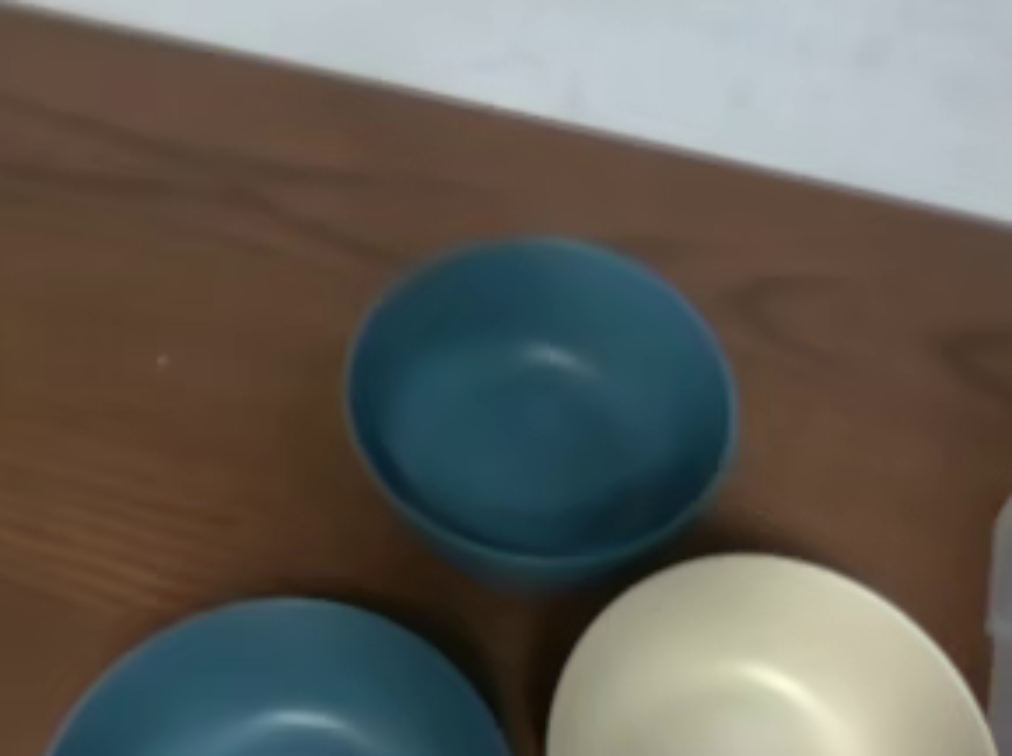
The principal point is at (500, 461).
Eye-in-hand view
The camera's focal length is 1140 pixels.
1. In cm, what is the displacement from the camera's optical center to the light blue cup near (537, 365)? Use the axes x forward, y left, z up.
(56.5, -1.8, 4.7)
